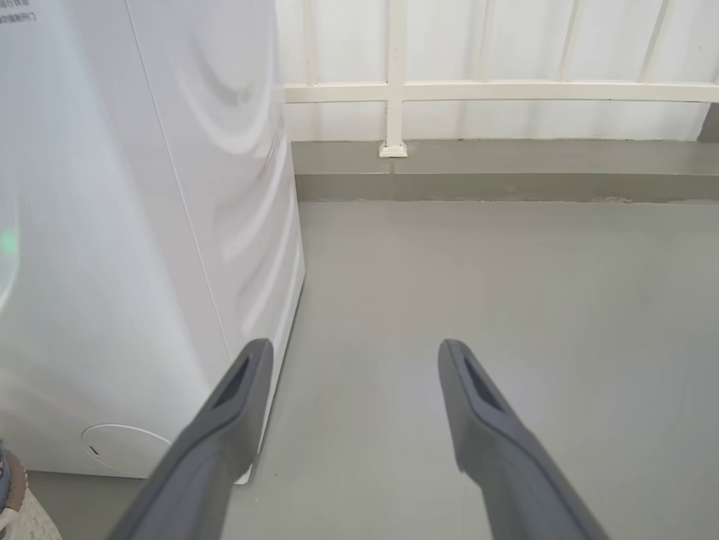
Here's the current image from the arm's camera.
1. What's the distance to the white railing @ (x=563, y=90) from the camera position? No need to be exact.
953 millimeters or so.
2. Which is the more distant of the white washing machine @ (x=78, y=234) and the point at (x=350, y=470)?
It's the point at (x=350, y=470).
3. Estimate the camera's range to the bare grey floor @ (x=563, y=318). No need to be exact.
Roughly 678 millimeters from the viewpoint.
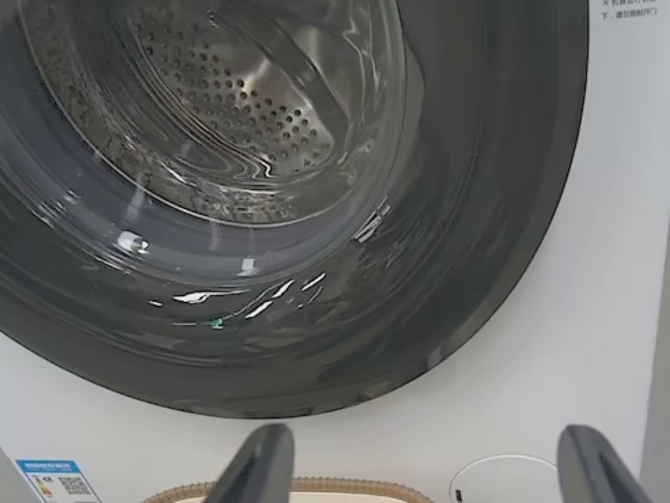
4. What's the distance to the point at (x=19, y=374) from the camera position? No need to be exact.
565 millimeters or so.
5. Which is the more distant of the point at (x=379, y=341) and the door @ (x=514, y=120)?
It's the point at (x=379, y=341).
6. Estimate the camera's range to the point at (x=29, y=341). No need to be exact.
Roughly 507 millimeters from the viewpoint.
